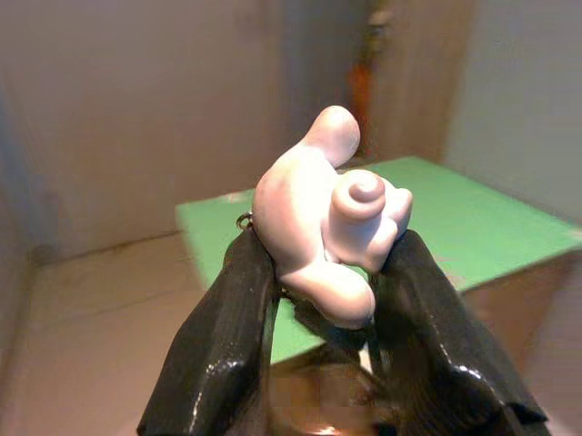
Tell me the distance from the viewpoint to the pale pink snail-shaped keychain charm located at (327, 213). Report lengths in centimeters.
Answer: 8.0
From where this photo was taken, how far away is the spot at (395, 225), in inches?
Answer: 3.1
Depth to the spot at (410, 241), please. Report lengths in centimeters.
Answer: 8.1
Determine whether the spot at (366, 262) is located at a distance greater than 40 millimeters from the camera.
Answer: Yep
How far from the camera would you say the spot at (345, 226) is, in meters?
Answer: 0.077
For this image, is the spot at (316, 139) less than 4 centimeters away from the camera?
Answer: Nope
